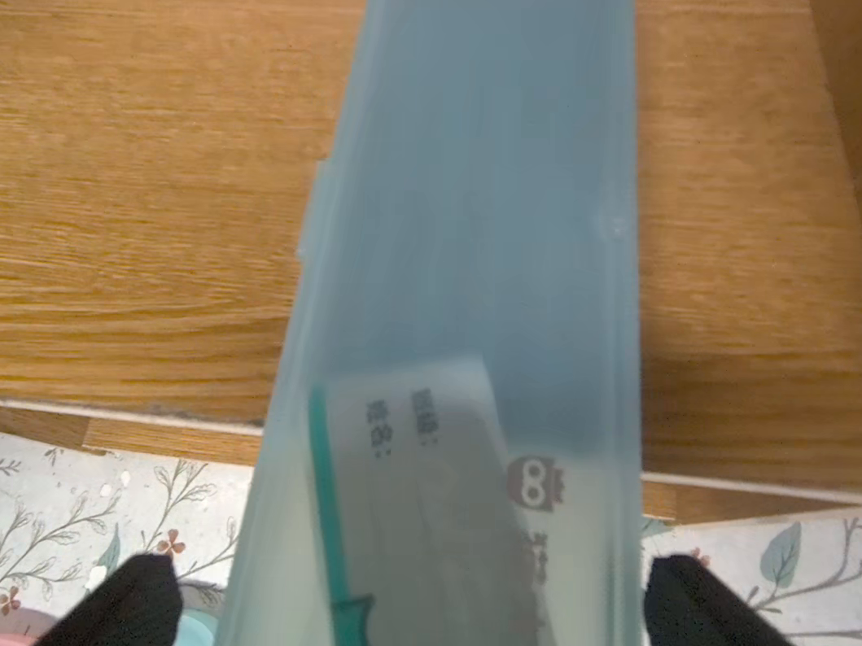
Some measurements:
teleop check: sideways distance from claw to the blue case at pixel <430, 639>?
Right 0.3 cm
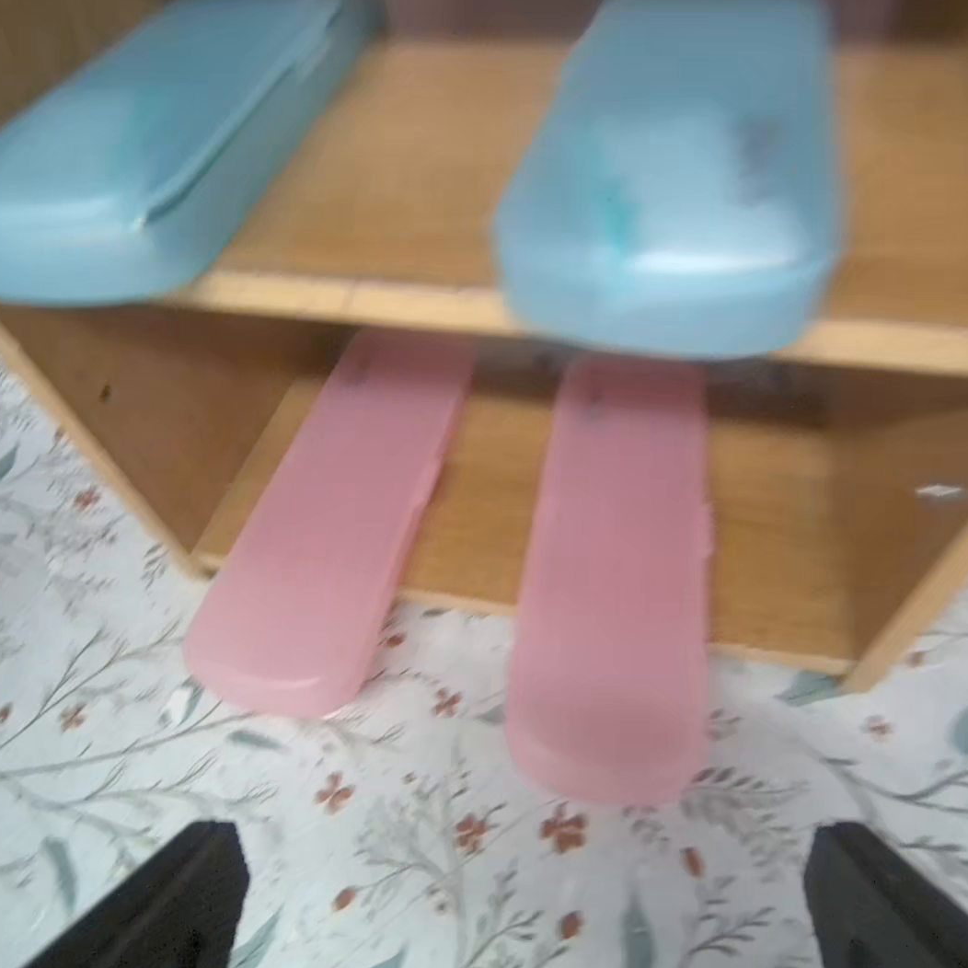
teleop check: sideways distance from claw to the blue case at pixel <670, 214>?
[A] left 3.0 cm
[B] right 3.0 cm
B
